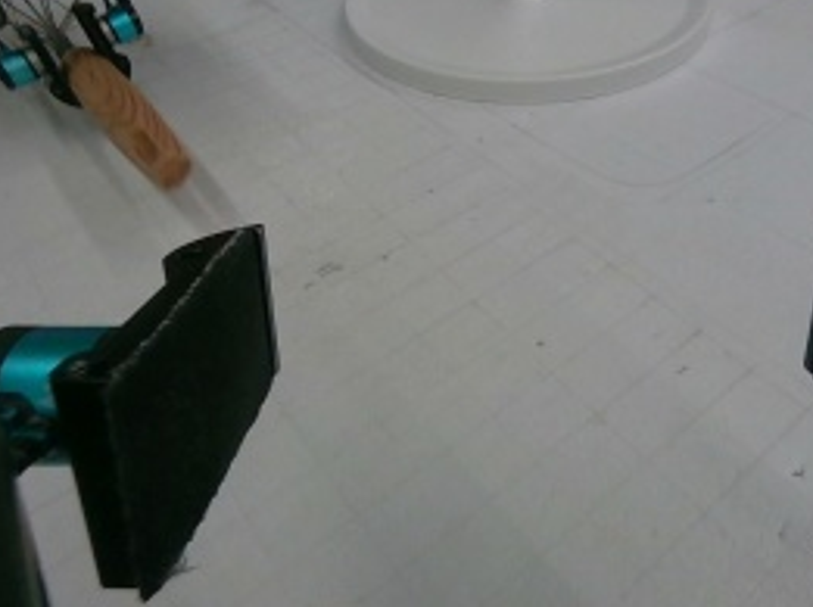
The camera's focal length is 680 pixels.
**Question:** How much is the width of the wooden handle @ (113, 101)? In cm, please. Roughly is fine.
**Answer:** Looks like 2cm.

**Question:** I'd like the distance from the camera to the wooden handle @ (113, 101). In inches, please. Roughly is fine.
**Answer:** It's roughly 11in from the lens.

